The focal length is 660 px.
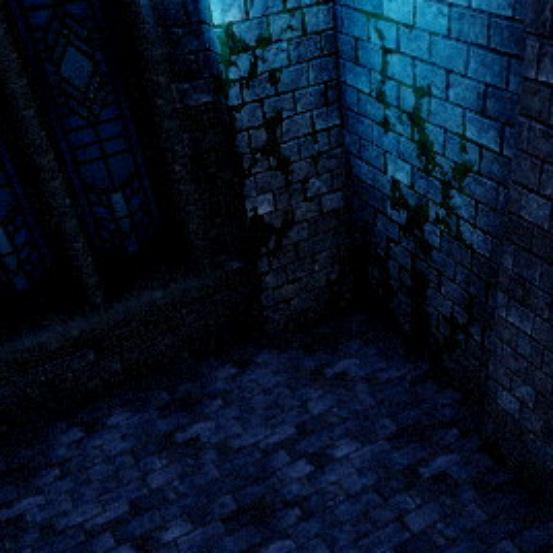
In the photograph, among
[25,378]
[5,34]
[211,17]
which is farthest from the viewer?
[25,378]

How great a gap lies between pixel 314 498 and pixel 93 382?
2.50 m

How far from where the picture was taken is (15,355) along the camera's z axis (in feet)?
18.4

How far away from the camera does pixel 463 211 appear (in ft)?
16.1

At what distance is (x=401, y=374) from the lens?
595cm

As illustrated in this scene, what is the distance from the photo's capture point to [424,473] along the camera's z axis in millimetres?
4918

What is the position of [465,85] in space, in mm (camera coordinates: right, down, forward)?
(1246, -1189, 4512)

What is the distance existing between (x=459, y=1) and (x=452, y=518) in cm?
341

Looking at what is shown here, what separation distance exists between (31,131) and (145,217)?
54.0 inches

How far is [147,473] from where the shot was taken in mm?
5318

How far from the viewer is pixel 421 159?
520 cm

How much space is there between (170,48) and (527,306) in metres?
3.22

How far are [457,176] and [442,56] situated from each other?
2.56 feet

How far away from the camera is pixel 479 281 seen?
4963 mm

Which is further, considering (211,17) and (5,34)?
(211,17)

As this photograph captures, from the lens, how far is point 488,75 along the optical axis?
4292mm

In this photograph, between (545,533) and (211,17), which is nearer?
(545,533)

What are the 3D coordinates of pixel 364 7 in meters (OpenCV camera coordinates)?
(0.68, -1.92, 5.31)

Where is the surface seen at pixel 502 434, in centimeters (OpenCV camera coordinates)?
(171, 120, 474)

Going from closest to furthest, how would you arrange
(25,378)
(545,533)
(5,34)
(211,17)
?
(545,533) < (5,34) < (211,17) < (25,378)

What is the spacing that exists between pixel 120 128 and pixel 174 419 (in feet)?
8.08

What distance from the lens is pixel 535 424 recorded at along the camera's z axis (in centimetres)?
433
